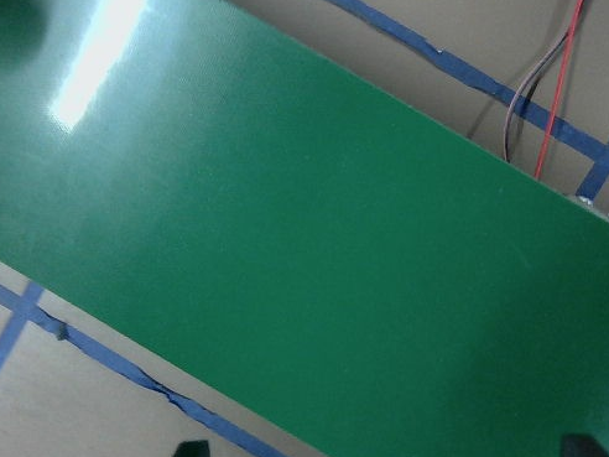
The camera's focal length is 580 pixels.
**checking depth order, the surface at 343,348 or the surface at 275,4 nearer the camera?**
The surface at 343,348

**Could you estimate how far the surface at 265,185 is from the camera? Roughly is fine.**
Approximately 25 cm

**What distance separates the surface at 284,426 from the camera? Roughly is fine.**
Approximately 25 cm

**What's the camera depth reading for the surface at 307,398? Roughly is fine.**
Approximately 25 cm

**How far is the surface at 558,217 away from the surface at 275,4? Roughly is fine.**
Approximately 19 cm

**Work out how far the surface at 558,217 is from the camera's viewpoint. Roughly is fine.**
Approximately 23 cm

